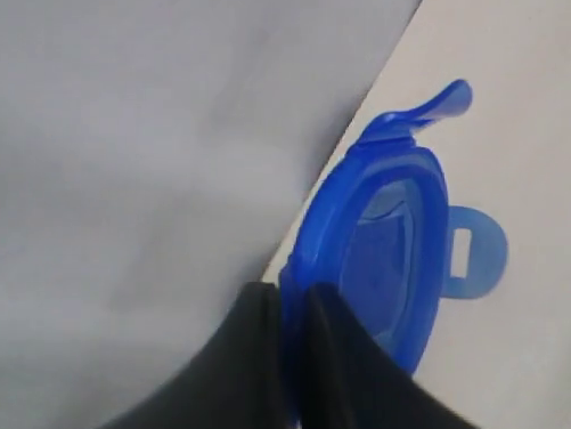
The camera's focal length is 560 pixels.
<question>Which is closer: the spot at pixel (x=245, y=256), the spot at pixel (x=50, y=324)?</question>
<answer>spot at pixel (x=50, y=324)</answer>
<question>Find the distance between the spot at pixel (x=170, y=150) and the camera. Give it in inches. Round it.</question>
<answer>16</answer>
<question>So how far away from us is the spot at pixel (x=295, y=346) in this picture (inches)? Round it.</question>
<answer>4</answer>
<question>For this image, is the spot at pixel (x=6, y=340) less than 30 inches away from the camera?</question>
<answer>yep</answer>
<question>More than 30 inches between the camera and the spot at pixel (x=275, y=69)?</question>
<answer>nope</answer>
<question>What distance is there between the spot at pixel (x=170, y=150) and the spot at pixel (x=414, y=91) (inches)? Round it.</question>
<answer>8</answer>
